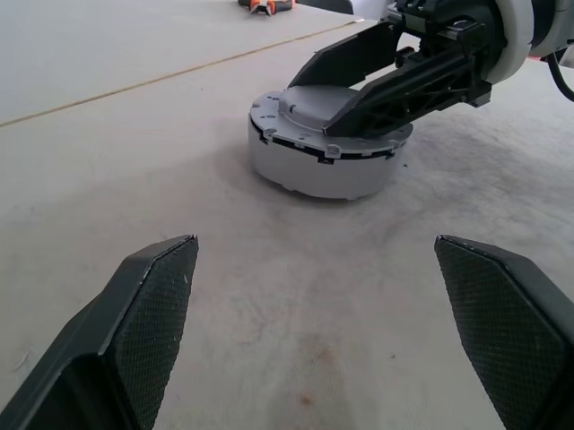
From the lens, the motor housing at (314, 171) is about 184 mm away.
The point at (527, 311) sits 64 mm from the camera.
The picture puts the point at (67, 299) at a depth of 141 mm.
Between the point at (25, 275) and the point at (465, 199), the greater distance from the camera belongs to the point at (465, 199).
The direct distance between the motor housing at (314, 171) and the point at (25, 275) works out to 140 mm.
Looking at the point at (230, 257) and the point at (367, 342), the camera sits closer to the point at (367, 342).
